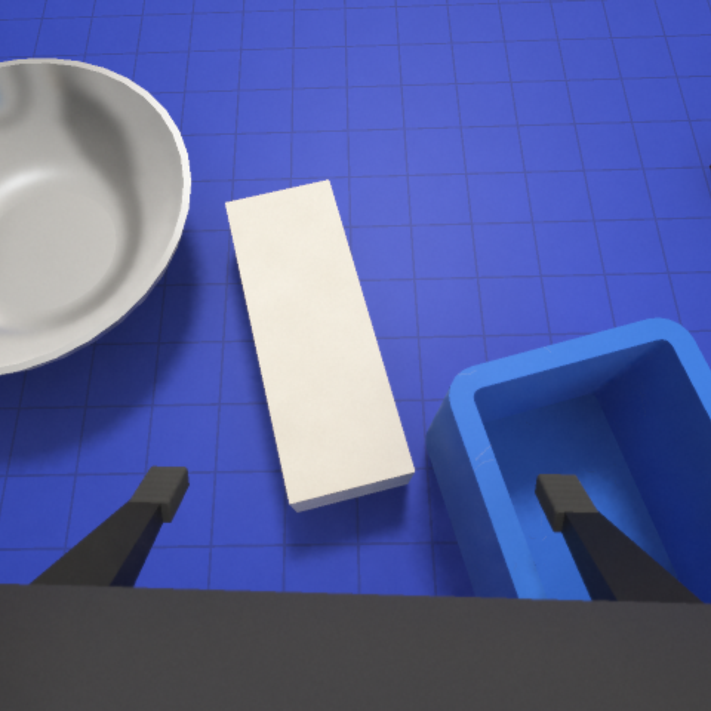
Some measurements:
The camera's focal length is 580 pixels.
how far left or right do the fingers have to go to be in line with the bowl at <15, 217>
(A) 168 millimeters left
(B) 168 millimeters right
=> (A)
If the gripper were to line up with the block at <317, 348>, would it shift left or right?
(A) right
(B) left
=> (B)
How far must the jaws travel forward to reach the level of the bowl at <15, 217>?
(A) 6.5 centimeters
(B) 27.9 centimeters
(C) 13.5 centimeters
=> (C)
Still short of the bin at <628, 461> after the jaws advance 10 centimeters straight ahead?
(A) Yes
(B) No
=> (B)
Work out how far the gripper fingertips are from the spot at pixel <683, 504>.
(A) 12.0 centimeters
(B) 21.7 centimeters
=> (A)
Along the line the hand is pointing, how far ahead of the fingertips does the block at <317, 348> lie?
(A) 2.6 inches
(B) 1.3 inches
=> (A)
